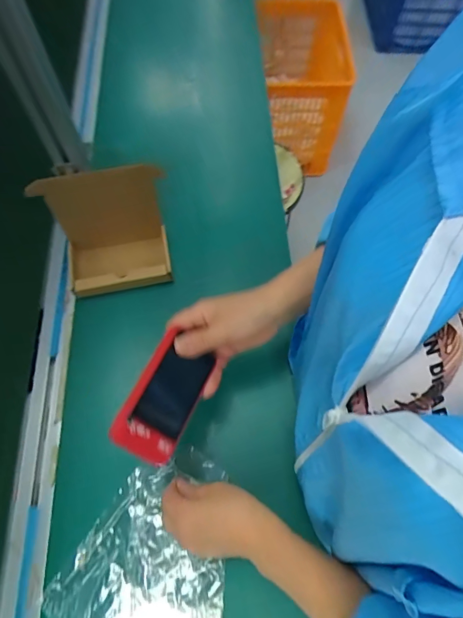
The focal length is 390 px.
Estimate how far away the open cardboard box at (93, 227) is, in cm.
50.6
